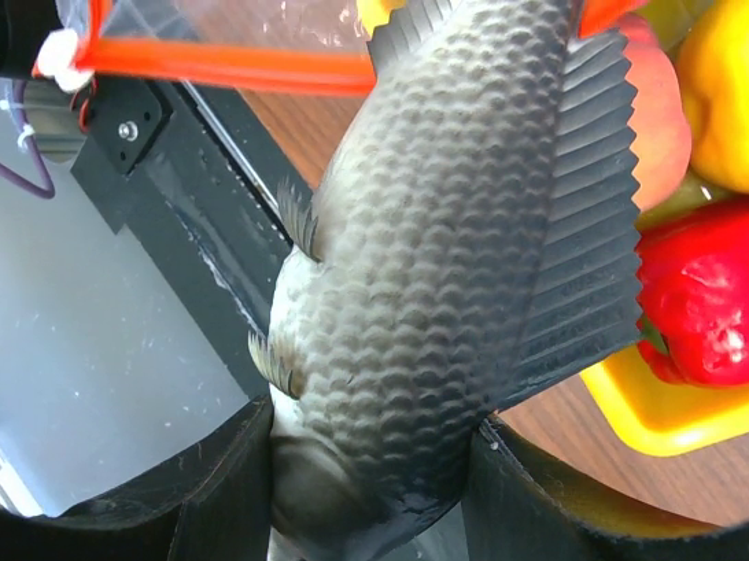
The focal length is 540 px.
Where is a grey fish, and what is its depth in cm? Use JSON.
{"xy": [461, 266], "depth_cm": 10.4}
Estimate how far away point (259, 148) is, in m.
0.351
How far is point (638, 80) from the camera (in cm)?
18.2
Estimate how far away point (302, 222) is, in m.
0.110
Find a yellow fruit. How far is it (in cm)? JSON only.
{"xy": [738, 67], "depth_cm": 17.8}
